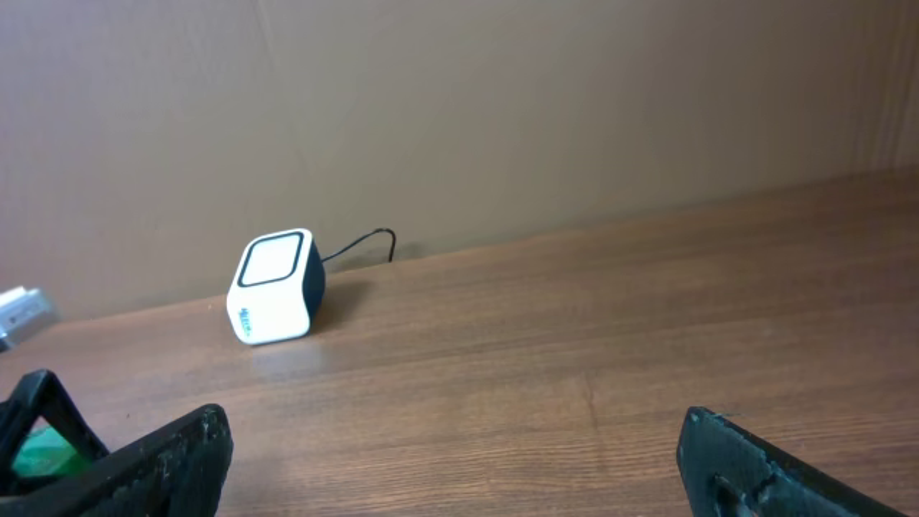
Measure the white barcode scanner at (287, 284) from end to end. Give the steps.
Physical size: about 10.8 cm
Edge pixels: (227, 296), (323, 277)
Size in pixels = sqrt((323 - 227)^2 + (296 - 277)^2) = 98 px
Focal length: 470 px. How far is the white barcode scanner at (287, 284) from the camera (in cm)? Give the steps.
Distance = focal length * physical size / size in pixels = 470 * 10.8 / 98 = 51.8 cm
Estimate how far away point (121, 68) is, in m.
0.570
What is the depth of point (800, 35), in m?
0.526
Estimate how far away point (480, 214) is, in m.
0.638
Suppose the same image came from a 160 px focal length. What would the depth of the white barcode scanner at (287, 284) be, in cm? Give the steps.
Distance = focal length * physical size / size in pixels = 160 * 10.8 / 98 = 17.6 cm
